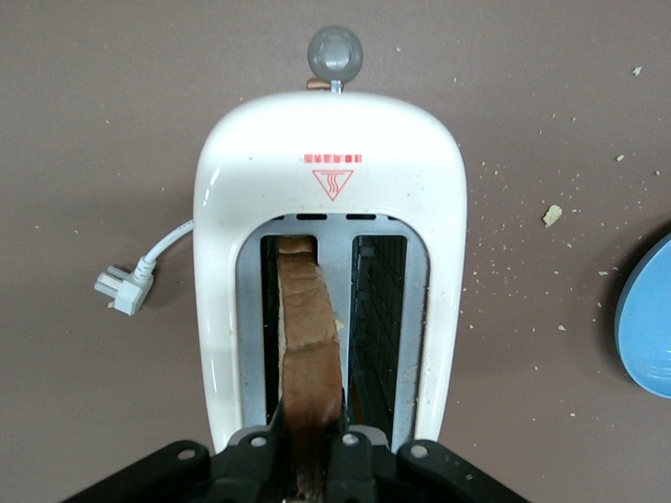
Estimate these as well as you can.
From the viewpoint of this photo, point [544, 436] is 44cm away.
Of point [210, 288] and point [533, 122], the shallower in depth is point [210, 288].
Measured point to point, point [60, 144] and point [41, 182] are 3cm apart.
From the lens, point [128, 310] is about 32cm away.
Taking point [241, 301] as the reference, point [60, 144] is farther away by 12cm.
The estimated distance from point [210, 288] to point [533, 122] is 29cm.
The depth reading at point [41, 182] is 31cm.
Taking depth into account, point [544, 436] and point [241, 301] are 41cm apart.
